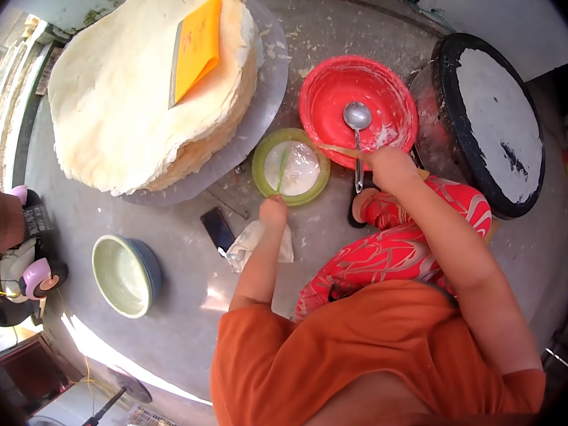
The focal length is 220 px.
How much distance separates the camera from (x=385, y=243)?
14.95 inches

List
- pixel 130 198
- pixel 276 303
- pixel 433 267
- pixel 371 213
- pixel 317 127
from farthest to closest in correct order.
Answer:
pixel 276 303 > pixel 317 127 > pixel 371 213 > pixel 130 198 > pixel 433 267

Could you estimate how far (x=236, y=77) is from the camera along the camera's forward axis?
10.14 inches

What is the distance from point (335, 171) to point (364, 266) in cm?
39.1

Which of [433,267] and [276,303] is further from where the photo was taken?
[276,303]

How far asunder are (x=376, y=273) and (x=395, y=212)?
0.509 ft

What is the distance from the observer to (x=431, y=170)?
0.58m

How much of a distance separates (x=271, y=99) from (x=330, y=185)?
1.262 feet

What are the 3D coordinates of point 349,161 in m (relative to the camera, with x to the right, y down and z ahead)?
(0.177, -0.137, 0.563)

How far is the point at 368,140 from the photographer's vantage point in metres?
0.67

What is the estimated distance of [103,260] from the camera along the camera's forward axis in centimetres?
68.8

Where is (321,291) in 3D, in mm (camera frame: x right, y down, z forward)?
(74, 154, 407)

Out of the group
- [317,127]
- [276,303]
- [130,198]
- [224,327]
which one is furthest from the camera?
[276,303]

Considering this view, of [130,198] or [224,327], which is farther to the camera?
[130,198]

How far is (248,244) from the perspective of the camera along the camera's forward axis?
2.256 feet

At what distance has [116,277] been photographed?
0.72m

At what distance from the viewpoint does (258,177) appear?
2.117 feet

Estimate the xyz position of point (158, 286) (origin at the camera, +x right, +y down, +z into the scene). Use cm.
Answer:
(-51.7, 31.2, 77.2)

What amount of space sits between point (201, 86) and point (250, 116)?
0.438ft

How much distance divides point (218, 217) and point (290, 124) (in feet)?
1.31

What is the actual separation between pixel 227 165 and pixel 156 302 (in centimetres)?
76.9

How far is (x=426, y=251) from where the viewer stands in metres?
0.32

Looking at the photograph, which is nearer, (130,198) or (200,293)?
(130,198)
